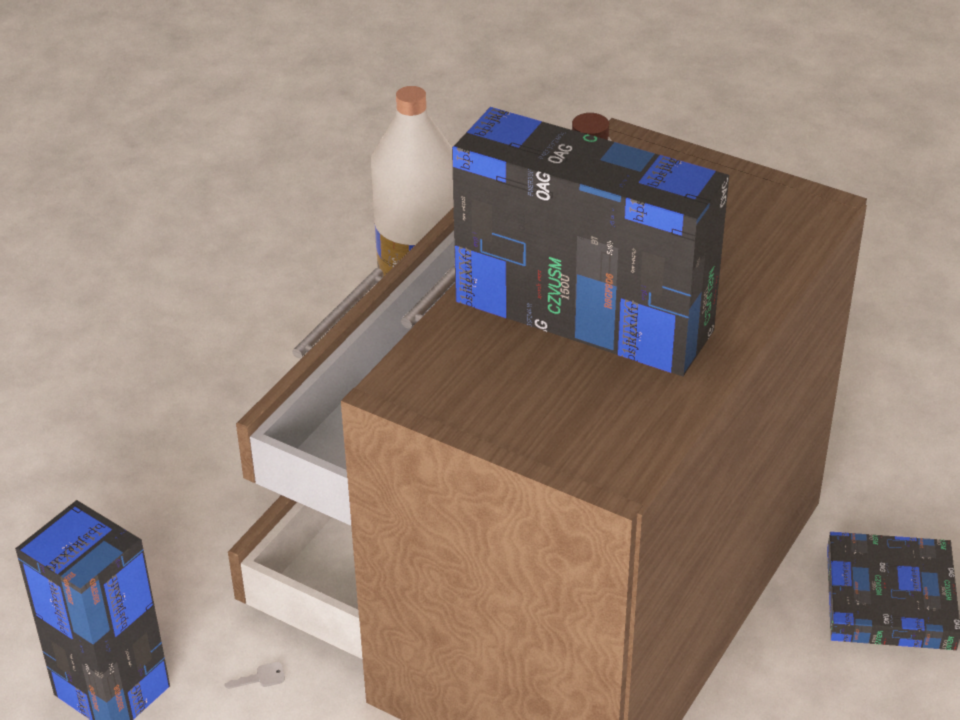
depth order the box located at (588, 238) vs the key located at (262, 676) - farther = The key
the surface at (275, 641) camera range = 1.69m
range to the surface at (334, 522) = 1.78m
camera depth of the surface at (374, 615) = 1.55m
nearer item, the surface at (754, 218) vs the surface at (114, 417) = The surface at (754, 218)
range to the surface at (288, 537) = 1.72m
